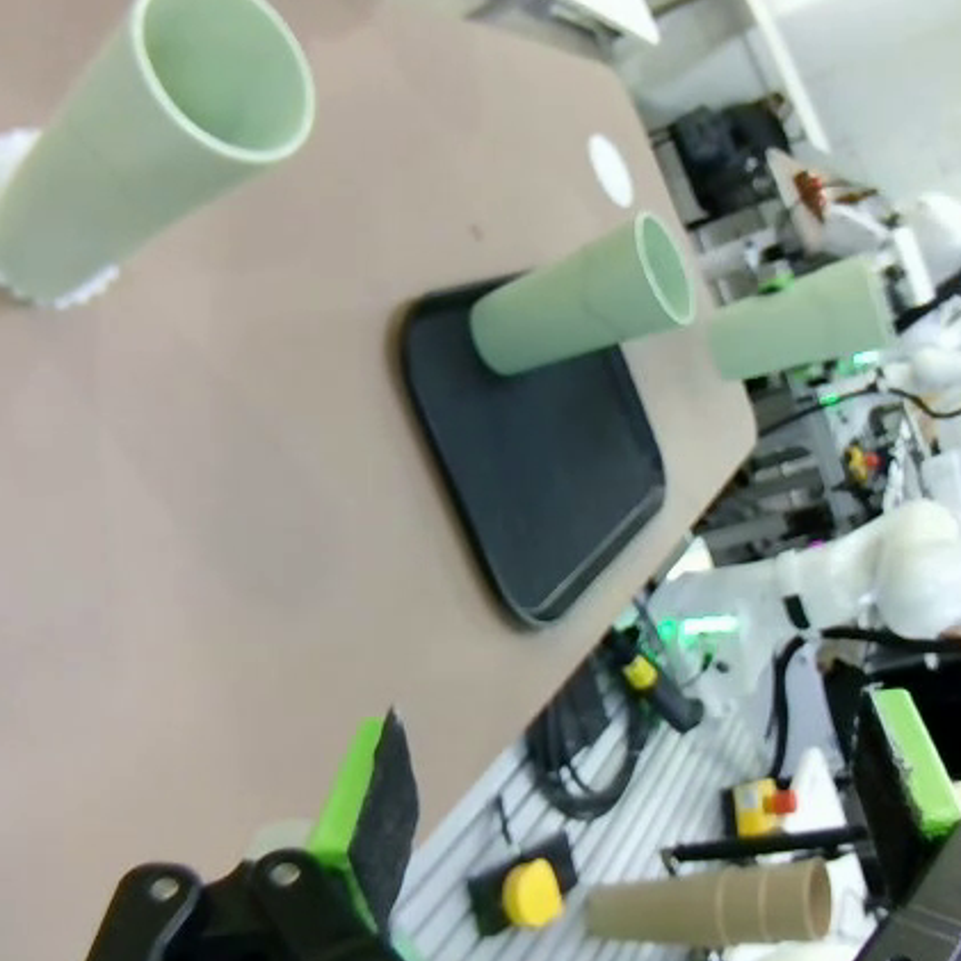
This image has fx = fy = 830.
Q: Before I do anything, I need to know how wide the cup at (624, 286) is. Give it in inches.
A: I'd put it at 2.7 in.
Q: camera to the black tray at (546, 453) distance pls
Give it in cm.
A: About 69.5 cm from the camera.
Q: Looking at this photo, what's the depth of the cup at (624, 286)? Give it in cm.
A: About 56.3 cm from the camera.
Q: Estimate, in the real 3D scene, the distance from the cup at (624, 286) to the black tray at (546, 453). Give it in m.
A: Just about 0.185 m.
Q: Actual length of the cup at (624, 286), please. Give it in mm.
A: around 173 mm
